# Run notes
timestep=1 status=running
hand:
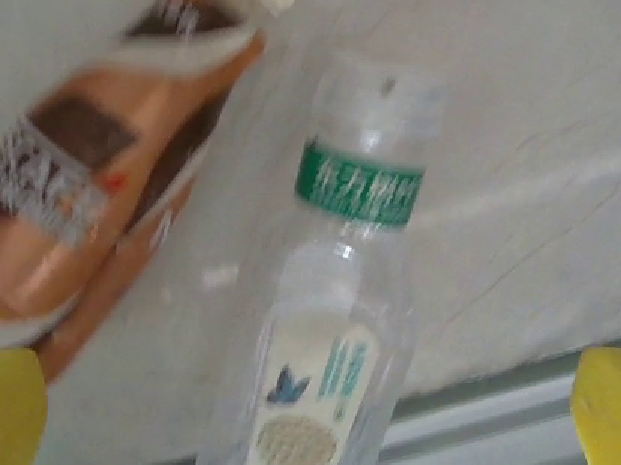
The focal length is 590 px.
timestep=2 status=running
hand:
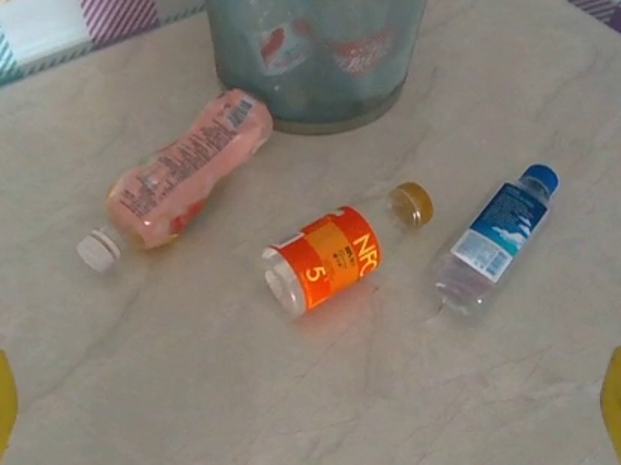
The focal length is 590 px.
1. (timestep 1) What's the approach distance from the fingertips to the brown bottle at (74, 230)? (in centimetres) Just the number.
7.0
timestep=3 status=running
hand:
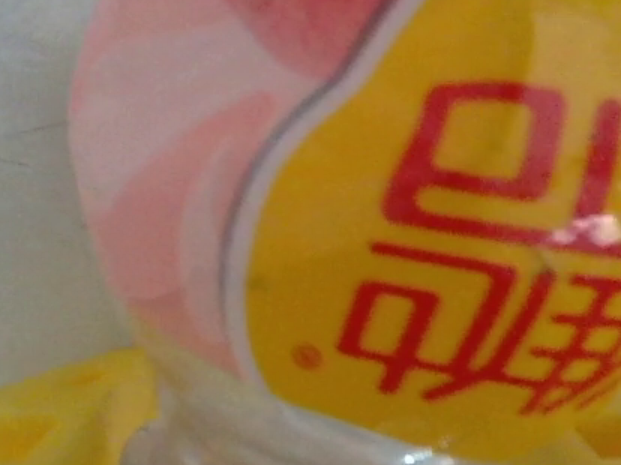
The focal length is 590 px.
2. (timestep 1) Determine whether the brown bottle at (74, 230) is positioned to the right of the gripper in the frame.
No.
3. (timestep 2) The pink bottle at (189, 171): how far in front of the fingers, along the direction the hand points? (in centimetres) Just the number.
37.3
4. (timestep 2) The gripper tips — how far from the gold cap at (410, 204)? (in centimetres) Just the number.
42.0
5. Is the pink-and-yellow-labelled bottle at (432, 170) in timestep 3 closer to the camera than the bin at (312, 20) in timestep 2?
Yes.
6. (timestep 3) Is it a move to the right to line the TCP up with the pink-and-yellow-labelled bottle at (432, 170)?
Yes.
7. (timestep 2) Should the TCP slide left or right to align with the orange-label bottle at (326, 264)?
right
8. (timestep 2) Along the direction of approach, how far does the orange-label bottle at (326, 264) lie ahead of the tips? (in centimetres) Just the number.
29.4
